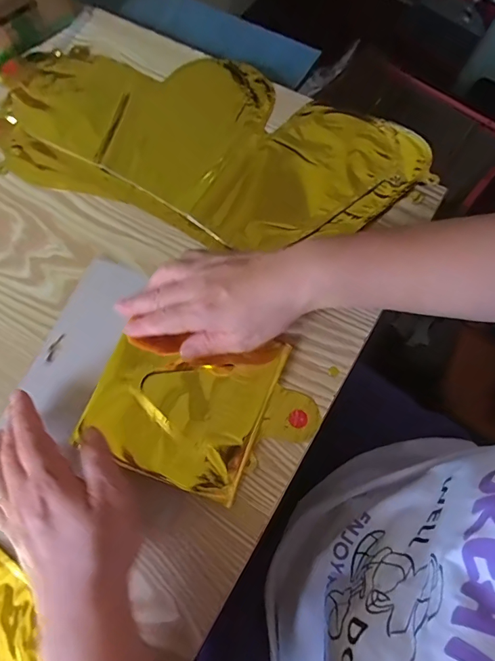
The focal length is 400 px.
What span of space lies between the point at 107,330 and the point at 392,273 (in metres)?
0.245

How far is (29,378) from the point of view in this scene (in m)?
0.337

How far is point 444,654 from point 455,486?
0.131 meters

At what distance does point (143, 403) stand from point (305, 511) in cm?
22.2

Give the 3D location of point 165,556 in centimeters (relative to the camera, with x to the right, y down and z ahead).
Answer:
(-6.1, 17.0, 28.8)

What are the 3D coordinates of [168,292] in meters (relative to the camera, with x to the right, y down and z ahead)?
(-0.065, -0.030, 0.328)

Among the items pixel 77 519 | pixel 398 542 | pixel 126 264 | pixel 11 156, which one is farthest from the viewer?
pixel 11 156

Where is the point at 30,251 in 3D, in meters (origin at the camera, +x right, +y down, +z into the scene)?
(-0.211, -0.075, 0.393)

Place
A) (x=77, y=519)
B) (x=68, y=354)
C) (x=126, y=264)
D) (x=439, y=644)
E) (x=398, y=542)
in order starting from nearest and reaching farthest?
1. (x=439, y=644)
2. (x=77, y=519)
3. (x=398, y=542)
4. (x=68, y=354)
5. (x=126, y=264)

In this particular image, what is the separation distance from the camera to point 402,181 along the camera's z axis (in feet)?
1.363

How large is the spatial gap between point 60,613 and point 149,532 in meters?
0.088

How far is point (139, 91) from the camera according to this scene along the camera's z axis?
0.469 metres

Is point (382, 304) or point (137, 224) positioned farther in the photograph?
point (137, 224)

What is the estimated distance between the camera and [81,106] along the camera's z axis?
1.505ft

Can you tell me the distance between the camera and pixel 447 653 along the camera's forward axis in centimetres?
17.3

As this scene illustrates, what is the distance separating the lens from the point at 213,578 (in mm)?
280

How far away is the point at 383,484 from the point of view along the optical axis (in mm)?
377

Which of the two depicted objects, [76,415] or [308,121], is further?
[308,121]

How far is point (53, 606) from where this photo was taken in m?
0.213

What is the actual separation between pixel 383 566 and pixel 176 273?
0.920 ft

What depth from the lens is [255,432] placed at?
0.317m

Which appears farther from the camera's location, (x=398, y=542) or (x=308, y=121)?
(x=308, y=121)

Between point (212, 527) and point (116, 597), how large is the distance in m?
0.090
